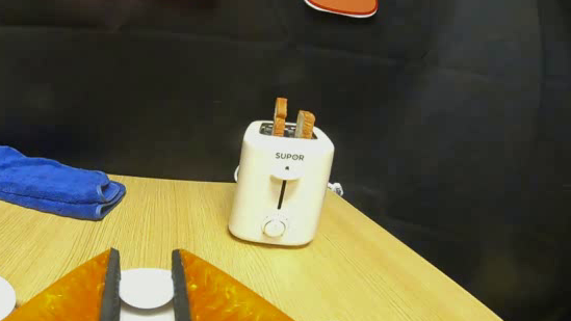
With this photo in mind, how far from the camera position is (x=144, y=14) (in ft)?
1.438

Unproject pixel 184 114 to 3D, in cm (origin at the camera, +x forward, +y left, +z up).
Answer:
(54.3, 17.3, 9.0)

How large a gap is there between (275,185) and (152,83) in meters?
0.293

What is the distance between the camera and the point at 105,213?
0.440 m

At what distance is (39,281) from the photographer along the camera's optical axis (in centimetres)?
25.1

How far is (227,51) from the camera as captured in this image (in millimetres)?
505

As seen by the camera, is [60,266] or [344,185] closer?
[60,266]

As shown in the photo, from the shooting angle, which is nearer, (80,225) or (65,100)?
(80,225)

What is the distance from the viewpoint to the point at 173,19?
0.456 m

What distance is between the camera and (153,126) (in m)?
0.539

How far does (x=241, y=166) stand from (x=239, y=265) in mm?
141

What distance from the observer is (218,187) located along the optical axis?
62.9 cm

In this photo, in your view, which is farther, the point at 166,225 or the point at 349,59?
the point at 349,59

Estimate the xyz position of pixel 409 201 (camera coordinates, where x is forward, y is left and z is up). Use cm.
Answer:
(68.9, -28.3, -10.7)

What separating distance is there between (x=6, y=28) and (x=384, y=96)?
70.3 cm

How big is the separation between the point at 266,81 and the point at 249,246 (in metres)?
0.302

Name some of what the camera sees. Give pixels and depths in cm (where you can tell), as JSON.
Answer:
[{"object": "blue towel", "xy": [34, 183], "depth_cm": 41.1}, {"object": "black cloth wall", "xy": [138, 69], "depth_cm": 48.1}, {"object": "lid", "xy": [147, 290]}, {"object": "toaster", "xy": [281, 183], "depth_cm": 39.3}]

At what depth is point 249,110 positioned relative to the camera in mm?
566
